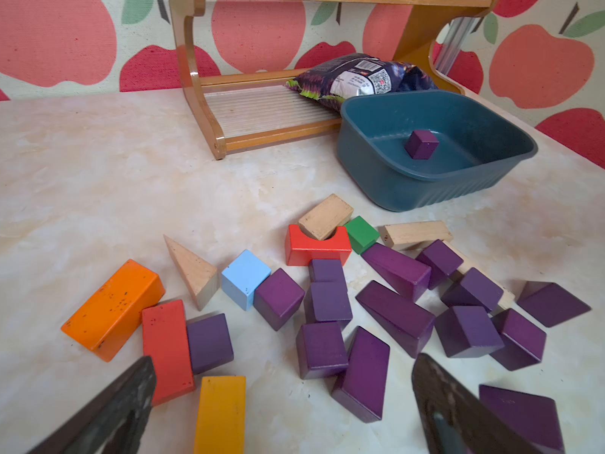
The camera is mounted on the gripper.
**Any idea how far the surface at (x=81, y=92) is from the teal storage bin at (x=414, y=188)? [mm]**
522 mm

**What is the distance between the camera and the teal storage bin at (x=414, y=188)? [mm]**
283 mm

**Of the two, the surface at (x=427, y=349) and the surface at (x=319, y=387), which is closest to the camera?**
the surface at (x=319, y=387)

**Estimate the distance that separates the surface at (x=412, y=277) and the surface at (x=319, y=387). [mm]**
121 mm

